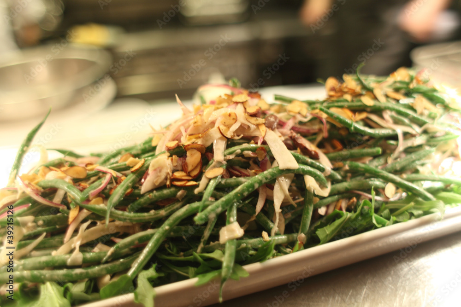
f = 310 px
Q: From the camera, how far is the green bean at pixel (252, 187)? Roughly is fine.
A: 22 cm
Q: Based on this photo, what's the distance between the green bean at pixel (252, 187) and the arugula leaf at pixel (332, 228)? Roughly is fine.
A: 7 cm
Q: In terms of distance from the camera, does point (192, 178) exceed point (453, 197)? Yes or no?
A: No
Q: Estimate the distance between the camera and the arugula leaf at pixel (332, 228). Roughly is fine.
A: 23 cm
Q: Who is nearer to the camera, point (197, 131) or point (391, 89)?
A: Point (197, 131)
